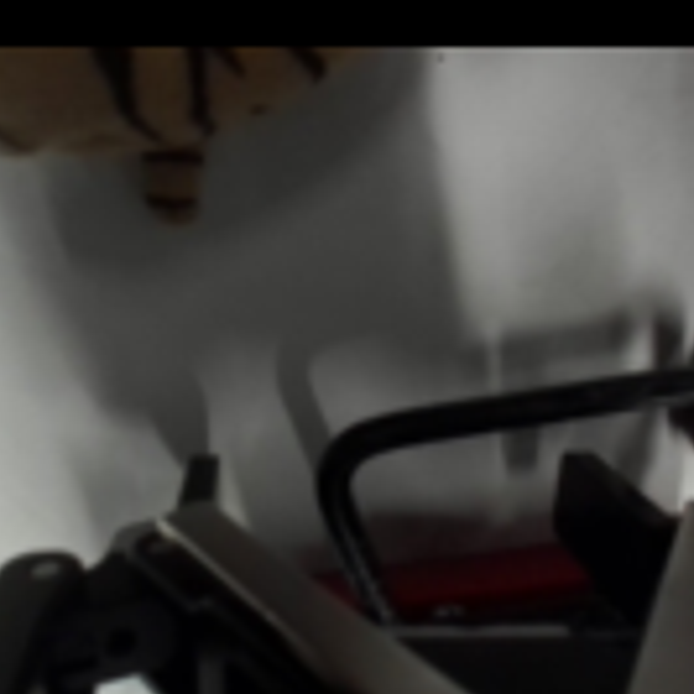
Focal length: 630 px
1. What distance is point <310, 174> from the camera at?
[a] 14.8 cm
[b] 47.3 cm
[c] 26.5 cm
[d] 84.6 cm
a
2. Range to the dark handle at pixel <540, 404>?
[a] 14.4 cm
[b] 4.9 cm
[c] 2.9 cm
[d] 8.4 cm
a
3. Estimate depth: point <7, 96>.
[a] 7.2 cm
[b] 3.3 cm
a
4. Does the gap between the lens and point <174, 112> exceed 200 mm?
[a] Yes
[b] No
b
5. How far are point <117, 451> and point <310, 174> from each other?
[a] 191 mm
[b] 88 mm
b
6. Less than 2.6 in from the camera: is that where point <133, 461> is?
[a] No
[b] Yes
a
